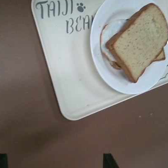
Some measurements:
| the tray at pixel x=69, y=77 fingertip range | 21.1 centimeters. |
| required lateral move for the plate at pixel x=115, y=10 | Right. |
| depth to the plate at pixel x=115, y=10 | 34.3 centimeters. |
